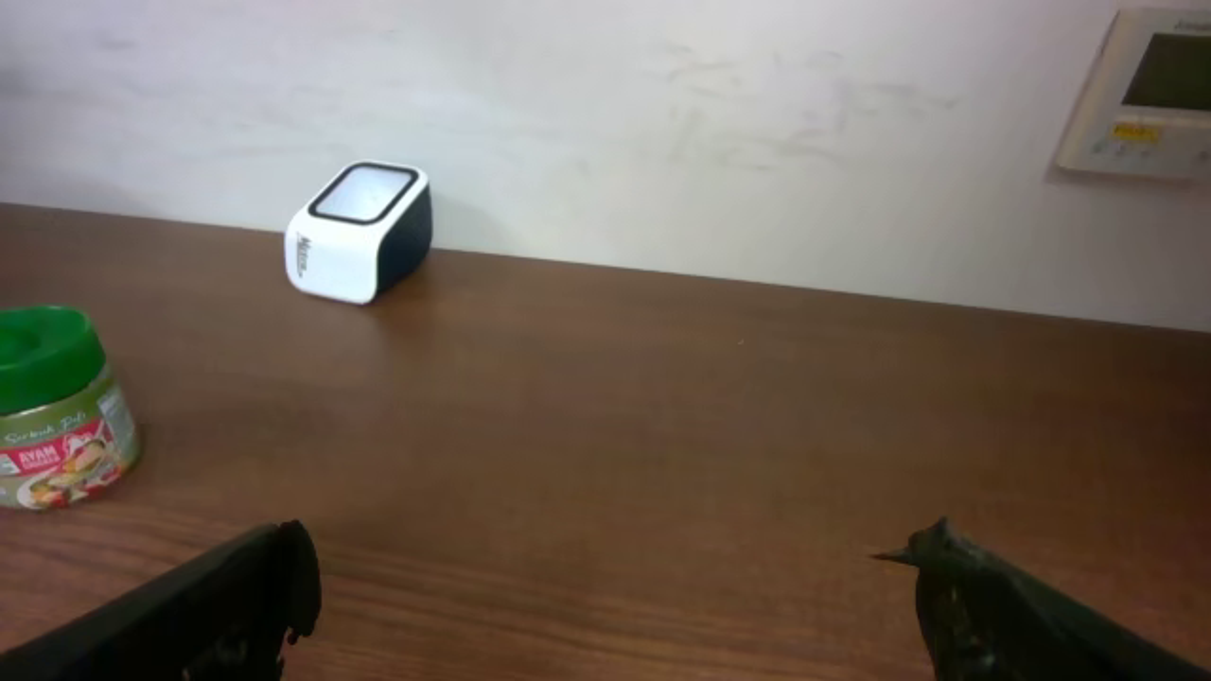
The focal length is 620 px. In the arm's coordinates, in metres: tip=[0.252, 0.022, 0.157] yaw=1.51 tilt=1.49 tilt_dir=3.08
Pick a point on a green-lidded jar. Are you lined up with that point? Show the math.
Green-lidded jar: at (69, 437)
Spot straight below the gripper: below the image
Error right in the image ≈ -0.254 m
Error up in the image ≈ 0.166 m
Image right, in the arm's axes = (cos(yaw), sin(yaw)) = (cos(1.51), sin(1.51)) = (0.061, 0.998)
Image up, in the arm's axes = (-sin(yaw), cos(yaw)) = (-0.998, 0.061)
Move = error right × image right + error up × image up = -0.254 × (0.061, 0.998) + 0.166 × (-0.998, 0.061) = (-0.181, -0.243) m
New position = tip + move = (0.252, 0.022) + (-0.181, -0.243) = (0.071, -0.221) m
Distance to move = √((-0.181)² + (-0.243)²) = 0.303 m
Lined up (within 0.02 m)? 0.303 ≥ 0.02, so no
